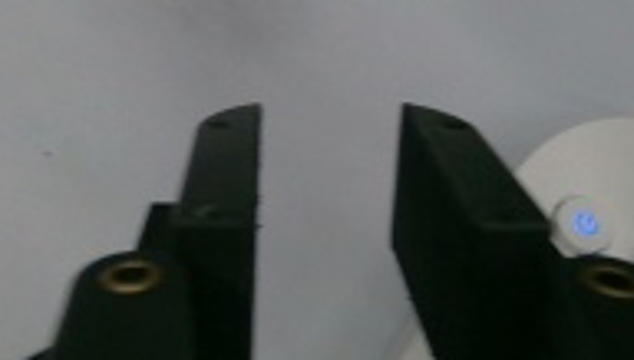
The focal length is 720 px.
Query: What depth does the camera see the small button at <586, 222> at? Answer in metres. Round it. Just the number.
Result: 0.20
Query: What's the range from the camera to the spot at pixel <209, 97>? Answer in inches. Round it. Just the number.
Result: 9
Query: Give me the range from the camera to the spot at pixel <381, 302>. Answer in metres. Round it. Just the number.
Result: 0.22
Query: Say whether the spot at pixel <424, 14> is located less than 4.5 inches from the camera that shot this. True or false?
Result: False.
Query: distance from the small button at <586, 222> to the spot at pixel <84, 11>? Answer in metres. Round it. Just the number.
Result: 0.17
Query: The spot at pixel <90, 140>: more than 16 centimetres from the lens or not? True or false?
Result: True.
